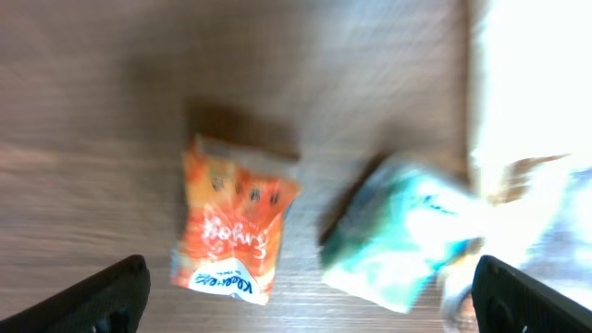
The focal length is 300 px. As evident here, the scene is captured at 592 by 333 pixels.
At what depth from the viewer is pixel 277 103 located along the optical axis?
13.3 cm

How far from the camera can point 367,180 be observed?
0.151 meters

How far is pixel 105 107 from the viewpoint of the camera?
13.4cm

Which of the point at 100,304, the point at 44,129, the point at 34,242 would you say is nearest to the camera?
the point at 100,304

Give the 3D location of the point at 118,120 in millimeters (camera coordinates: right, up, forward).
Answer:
(-82, 21, 137)

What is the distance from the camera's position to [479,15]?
0.117m

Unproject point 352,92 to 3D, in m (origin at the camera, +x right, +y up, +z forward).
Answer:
(0.024, 0.033, 0.131)

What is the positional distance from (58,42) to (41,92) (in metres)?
0.025

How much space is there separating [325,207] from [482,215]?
0.074 m

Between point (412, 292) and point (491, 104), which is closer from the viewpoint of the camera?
point (491, 104)

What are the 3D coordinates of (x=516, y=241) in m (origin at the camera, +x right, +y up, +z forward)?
(0.107, -0.036, 0.145)

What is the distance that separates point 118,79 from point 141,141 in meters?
0.029

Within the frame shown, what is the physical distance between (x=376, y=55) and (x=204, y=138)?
0.277ft

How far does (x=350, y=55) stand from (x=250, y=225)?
0.268 ft

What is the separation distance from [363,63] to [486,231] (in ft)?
0.323

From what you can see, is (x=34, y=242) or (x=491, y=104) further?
(x=34, y=242)

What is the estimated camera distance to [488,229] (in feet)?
0.464

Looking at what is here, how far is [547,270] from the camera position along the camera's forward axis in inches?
6.04

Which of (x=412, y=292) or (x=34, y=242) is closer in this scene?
(x=412, y=292)

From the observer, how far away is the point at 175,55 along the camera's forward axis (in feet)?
0.406

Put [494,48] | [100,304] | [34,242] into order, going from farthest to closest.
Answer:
[34,242]
[494,48]
[100,304]

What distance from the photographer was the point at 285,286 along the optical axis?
185 mm

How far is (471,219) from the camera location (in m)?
0.135
